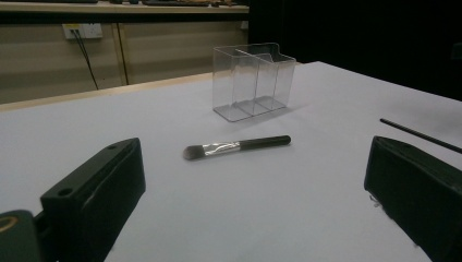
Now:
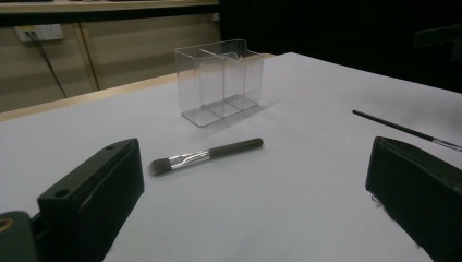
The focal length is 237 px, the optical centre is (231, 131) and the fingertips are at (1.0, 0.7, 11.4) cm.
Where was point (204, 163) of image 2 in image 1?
[234, 154]
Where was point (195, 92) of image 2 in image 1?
[228, 90]
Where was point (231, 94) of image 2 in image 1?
[261, 95]
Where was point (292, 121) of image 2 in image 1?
[319, 124]
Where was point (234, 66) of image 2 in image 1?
[267, 68]
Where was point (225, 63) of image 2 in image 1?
[259, 64]
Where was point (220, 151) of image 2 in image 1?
[250, 143]
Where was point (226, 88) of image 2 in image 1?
[257, 89]
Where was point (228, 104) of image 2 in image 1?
[257, 103]
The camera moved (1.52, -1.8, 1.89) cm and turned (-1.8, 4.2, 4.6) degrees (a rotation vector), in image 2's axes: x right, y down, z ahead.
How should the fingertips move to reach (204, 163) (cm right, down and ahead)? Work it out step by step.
In image 1: (234, 154)
Lens distortion: small
With the camera's turn undone = (234, 154) rotated by (1.8, -4.2, -4.6) degrees = (218, 147)
Disparity in y = 147 - 163 = -16 px
Pixels from centre = 147 - 131 = 16 px
Depth = (focal length * move down - pixels from centre * move ahead) / disparity = (237 * (-1.8) - 16 * 1.89) / (-16) = (-426.6 - 30.24) / (-16) = -456.84 / (-16) = 28.6 cm
Right of the camera = (x - centre x) * depth / focal length = (204 - 231) * 28.6 / 237 = -3.3 cm
Down from the camera = (y - centre y) * depth / focal length = (163 - 131) * 28.6 / 237 = 3.9 cm
From the fingertips = (right, down, depth) - fingertips = (-3.3, 3.9, 28.6) - (1.0, 0.7, 11.4) = (-4.3, 3.2, 17.2) cm
Between the fingers? no
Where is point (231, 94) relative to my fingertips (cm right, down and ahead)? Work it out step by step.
In image 1: (261, 95)
Lens distortion: small
With the camera's turn undone = (261, 95) rotated by (1.8, -4.2, -4.6) degrees = (240, 86)
Disparity in x = 240 - 231 = 9 px, too small to triangulate
Depth by eye: about 35.4 cm
Right of the camera = (x - centre x) * depth / focal length = (231 - 231) * 35.4 / 237 = 0.0 cm
Down from the camera = (y - centre y) * depth / focal length = (94 - 131) * 35.4 / 237 = -5.5 cm
From the fingertips = (right, down, depth) - fingertips = (0.0, -5.5, 35.4) - (1.0, 0.7, 11.4) = (-1.0, -6.2, 24.0) cm
Between the fingers? no
